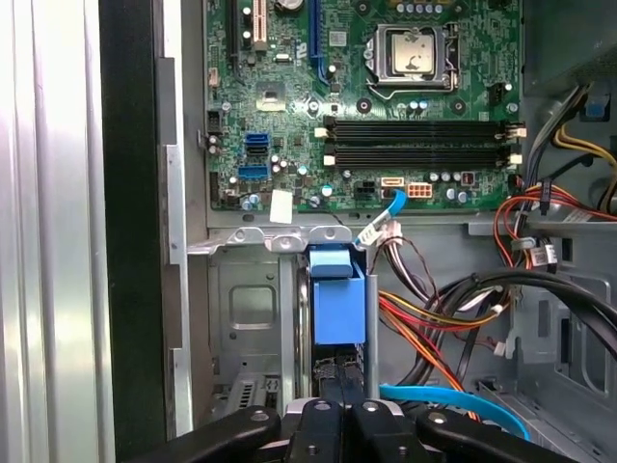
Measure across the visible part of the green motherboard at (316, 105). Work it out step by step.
Real size ~ 24.1 cm
Edges: (208, 105), (518, 105)
Apparent size = 518 - 208 = 310 px
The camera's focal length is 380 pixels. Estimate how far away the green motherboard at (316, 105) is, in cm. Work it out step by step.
Distance = focal length * real size / apparent size = 380 * 24.1 / 310 = 29.5 cm
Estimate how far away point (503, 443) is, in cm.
9.7
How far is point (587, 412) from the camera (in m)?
0.238
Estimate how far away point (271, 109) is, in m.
0.289
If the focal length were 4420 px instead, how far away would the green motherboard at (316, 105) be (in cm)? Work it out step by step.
Distance = focal length * real size / apparent size = 4420 * 24.1 / 310 = 343.6 cm
